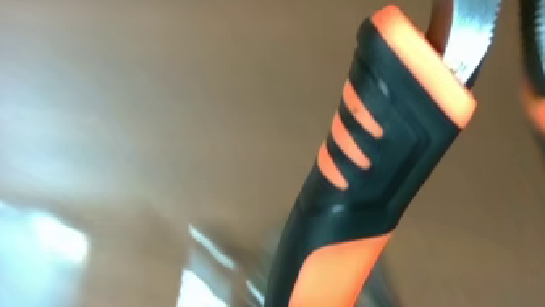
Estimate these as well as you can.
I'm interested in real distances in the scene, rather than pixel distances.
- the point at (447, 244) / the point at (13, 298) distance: 322 millimetres
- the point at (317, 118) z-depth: 393 millimetres
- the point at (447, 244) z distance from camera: 359 millimetres
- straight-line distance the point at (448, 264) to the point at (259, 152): 157 millimetres
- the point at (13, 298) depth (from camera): 406 millimetres
